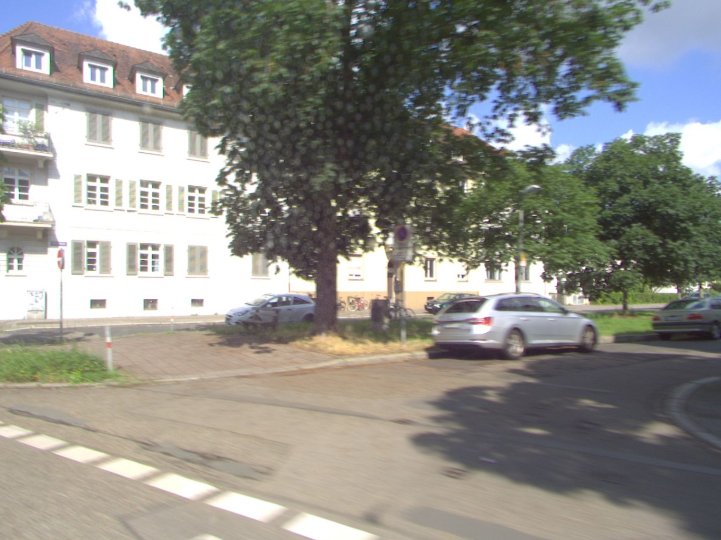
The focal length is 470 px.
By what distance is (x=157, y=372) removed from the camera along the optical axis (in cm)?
854

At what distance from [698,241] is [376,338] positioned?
19.9 meters

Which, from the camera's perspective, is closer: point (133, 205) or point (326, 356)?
point (326, 356)

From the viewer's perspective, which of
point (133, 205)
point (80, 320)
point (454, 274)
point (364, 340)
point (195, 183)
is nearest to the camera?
point (364, 340)

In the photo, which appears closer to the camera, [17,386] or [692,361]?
[17,386]

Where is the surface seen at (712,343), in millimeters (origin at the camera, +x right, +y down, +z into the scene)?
(10937, 2209, 15126)

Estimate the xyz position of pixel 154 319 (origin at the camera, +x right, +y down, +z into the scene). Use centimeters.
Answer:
(-1002, 233, 2198)

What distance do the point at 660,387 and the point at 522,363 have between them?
8.26 ft

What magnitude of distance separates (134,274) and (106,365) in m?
17.5

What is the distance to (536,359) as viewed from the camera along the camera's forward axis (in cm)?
1063

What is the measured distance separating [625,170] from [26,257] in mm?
29452

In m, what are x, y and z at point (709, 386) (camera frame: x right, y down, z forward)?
(5.31, 1.72, 7.38)

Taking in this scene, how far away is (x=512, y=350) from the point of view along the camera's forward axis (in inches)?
407

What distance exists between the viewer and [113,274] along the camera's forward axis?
78.1 ft

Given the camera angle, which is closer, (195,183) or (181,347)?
(181,347)

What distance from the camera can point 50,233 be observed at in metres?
22.3

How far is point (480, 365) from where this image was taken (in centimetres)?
954

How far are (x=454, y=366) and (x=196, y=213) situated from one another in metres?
21.2

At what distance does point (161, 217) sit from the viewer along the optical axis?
2528 cm

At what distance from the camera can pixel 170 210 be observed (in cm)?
2551

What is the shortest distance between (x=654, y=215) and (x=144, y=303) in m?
26.9

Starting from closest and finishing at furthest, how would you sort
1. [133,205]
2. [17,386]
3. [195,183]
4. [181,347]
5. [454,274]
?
1. [17,386]
2. [181,347]
3. [133,205]
4. [195,183]
5. [454,274]

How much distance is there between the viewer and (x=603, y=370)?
907cm
